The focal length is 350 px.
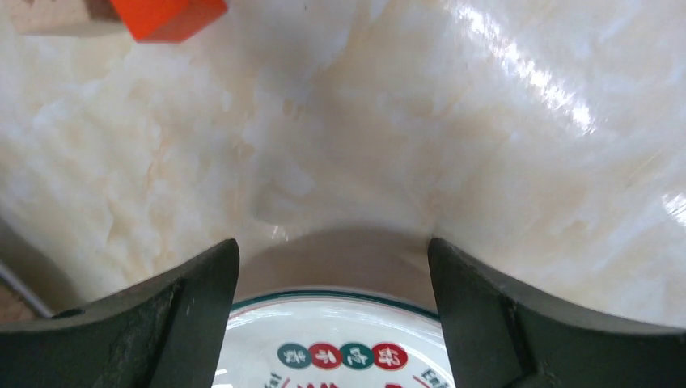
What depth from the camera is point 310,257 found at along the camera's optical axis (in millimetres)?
164

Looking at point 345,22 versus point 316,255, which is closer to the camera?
point 345,22

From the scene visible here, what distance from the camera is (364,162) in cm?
14.2

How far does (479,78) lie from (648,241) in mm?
92

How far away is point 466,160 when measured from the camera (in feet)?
0.44

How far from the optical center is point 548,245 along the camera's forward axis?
141 millimetres

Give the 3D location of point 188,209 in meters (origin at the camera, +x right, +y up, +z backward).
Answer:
(-0.073, -0.006, -0.166)

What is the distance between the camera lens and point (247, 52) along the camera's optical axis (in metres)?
0.13

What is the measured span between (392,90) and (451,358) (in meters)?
0.10

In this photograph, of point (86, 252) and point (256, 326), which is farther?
point (86, 252)

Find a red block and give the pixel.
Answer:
(166, 12)

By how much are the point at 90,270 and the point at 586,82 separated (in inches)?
9.84

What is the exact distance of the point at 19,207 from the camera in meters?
0.18

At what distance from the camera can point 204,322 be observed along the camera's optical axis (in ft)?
0.35

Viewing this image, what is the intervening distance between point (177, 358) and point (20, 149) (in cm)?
15.5

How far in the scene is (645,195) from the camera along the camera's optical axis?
128 mm

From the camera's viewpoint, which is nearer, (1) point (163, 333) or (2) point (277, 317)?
(1) point (163, 333)

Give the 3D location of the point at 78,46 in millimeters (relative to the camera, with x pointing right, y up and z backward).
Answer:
(-111, 63, -144)
